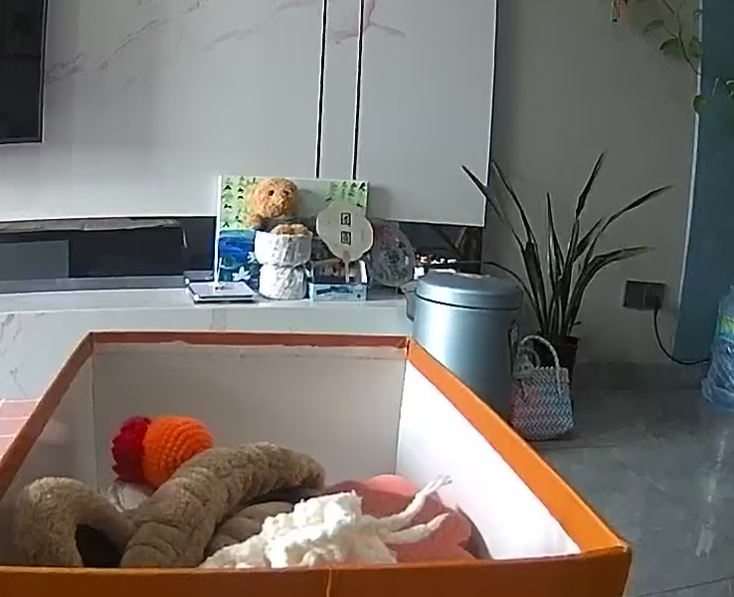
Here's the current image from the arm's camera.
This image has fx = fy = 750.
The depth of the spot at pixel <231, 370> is 45.5cm.
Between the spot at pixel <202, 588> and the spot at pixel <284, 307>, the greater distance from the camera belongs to the spot at pixel <284, 307>.
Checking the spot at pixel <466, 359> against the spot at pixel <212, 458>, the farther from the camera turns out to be the spot at pixel <466, 359>.
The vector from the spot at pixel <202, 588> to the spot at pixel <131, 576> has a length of 1.9cm.
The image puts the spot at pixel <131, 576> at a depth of 17.2cm.
